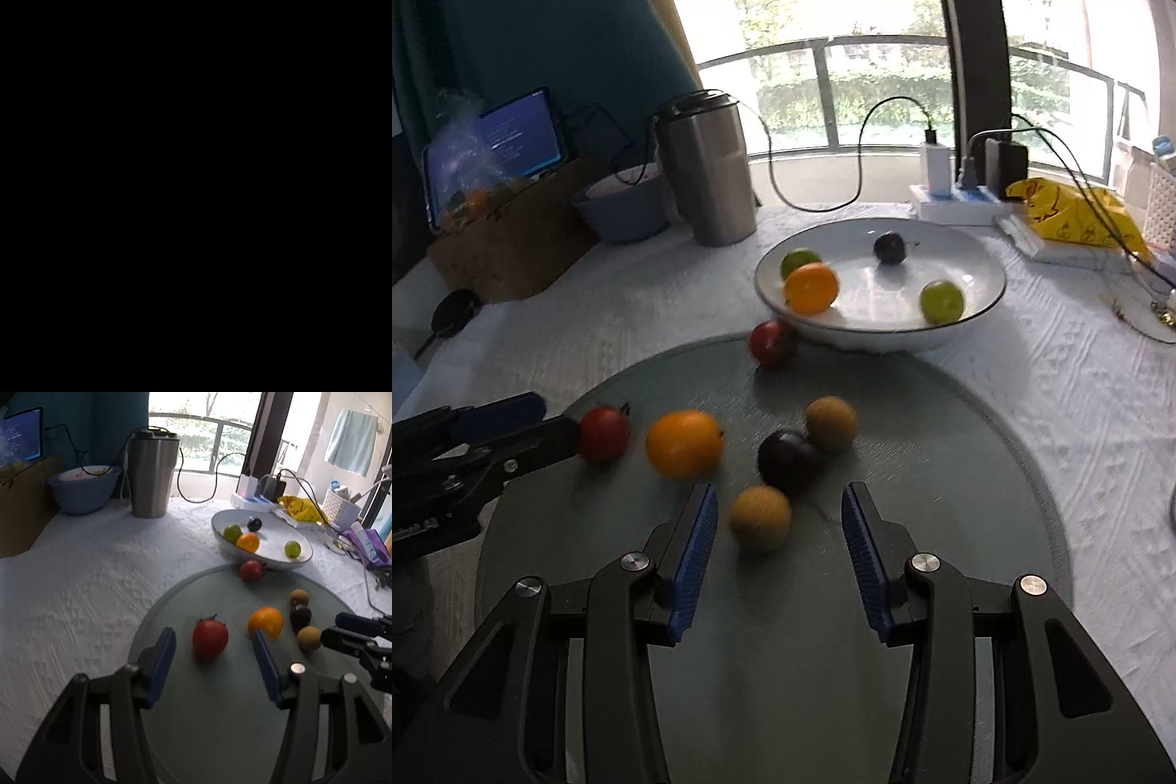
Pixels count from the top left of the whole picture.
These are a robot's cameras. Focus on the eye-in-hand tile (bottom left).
true distance the blue bowl seen at [83, 488] to the steel tumbler seen at [152, 476]: 129 mm
true distance the dark plum seen at [300, 616] to the round grey mat seen at [214, 708]: 127 mm
true distance the red tomato seen at [209, 638] to point [264, 617]: 53 mm
true distance point [340, 586] to point [347, 522]: 314 mm
true distance point [146, 728] to point [363, 652]: 173 mm
true distance point [209, 716] to point [156, 520]: 307 mm
